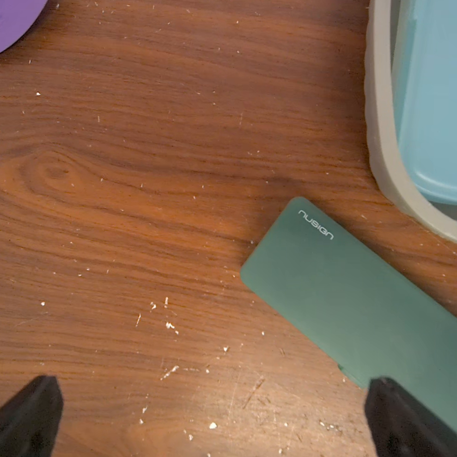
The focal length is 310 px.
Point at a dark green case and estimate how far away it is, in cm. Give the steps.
Pixel: (393, 324)
Edges: (359, 386), (430, 296)
Size in pixels = √((430 - 359)² + (386 - 296)²) = 115 px
Real size ≈ 7.1 cm
Depth = focal length · real size / size in pixels = 310 · 7.1 / 115 = 19.1 cm
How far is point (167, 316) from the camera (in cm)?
23.7
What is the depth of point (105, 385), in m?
0.238
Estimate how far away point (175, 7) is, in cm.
25.2
